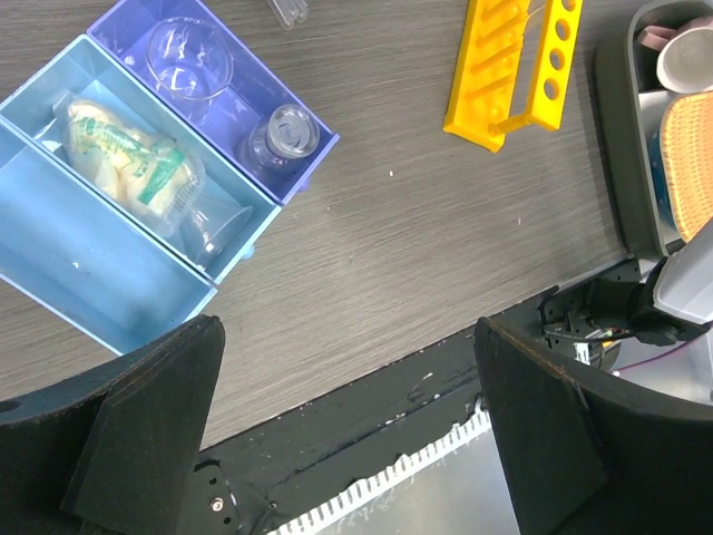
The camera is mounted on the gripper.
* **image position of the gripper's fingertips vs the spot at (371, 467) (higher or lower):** higher
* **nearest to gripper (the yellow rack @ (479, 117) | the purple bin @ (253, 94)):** purple bin
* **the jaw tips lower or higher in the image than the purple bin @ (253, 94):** lower
